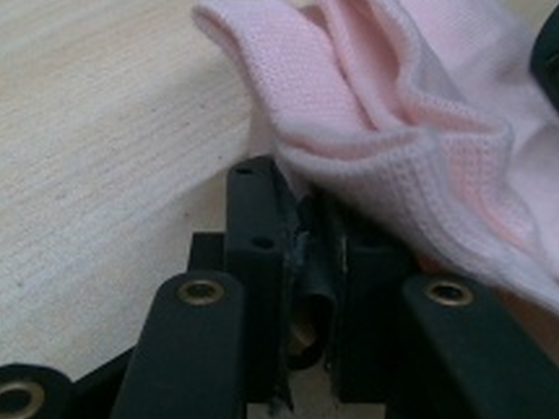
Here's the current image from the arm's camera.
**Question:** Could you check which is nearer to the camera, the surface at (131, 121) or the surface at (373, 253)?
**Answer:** surface at (373, 253)

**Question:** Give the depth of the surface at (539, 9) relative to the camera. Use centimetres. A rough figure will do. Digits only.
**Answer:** 17

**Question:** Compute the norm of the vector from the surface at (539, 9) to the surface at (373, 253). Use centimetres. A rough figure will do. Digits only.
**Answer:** 14

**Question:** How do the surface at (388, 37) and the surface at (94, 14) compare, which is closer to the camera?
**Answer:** surface at (388, 37)

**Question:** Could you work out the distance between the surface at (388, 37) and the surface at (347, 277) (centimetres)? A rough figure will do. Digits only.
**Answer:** 4

